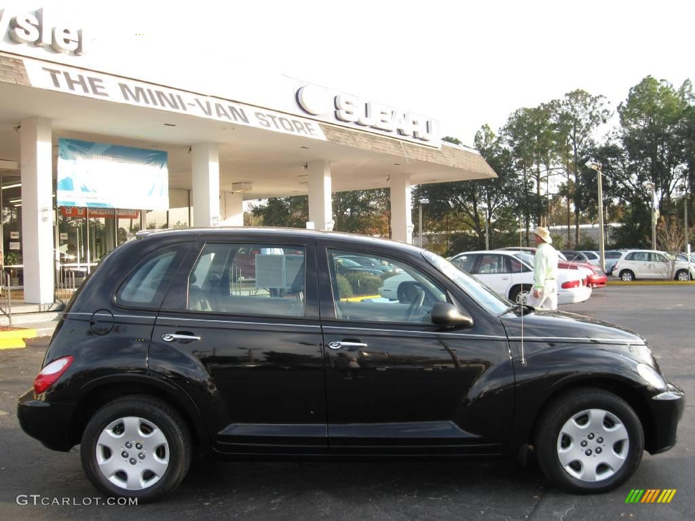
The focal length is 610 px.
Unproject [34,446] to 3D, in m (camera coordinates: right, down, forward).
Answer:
(-2.63, 1.56, 5.10)

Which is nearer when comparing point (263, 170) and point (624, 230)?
point (263, 170)

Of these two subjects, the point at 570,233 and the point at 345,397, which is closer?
the point at 345,397

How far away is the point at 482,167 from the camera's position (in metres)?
24.6

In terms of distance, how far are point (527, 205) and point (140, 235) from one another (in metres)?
53.7

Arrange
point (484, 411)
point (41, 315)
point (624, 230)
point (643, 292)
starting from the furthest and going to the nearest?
point (624, 230)
point (643, 292)
point (41, 315)
point (484, 411)

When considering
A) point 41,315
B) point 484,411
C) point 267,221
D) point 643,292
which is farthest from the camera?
point 267,221

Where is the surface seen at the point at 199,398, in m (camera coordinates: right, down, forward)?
(-0.93, 0.87, 3.83)

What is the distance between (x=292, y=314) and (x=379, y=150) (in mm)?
14788

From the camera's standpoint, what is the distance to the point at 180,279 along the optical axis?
407 cm

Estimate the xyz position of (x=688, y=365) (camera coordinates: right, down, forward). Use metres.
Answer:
(4.48, 1.39, 7.98)

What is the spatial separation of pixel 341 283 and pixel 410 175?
21459 millimetres

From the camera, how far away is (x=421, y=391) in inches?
151

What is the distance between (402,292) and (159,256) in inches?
66.1

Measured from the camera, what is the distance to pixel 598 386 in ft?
13.0

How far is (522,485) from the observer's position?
4.12m

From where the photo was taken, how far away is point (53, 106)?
12609 mm

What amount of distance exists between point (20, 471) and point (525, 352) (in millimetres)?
3777

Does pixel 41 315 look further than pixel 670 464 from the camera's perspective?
Yes

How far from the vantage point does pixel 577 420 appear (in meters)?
3.88

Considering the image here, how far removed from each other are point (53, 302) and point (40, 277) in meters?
0.65

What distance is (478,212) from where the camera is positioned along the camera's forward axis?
5619 centimetres

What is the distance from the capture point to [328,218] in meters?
20.9
